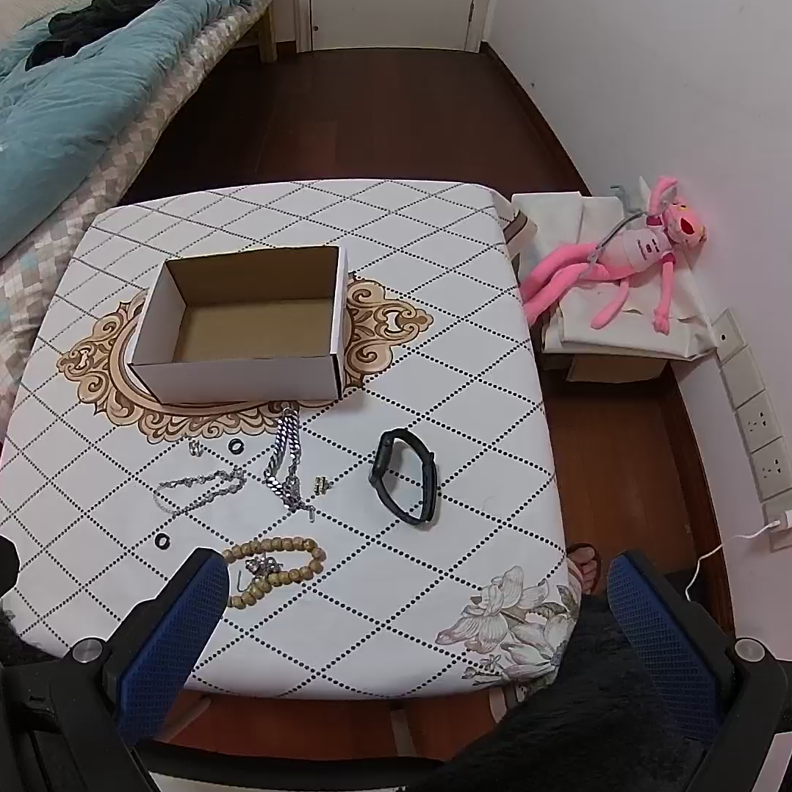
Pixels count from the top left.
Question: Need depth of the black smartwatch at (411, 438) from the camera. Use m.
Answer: 0.371 metres.

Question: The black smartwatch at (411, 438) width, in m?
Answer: 0.053 metres.

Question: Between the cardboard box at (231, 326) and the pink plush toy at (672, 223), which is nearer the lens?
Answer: The cardboard box.

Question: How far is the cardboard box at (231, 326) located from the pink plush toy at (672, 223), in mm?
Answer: 762 millimetres.

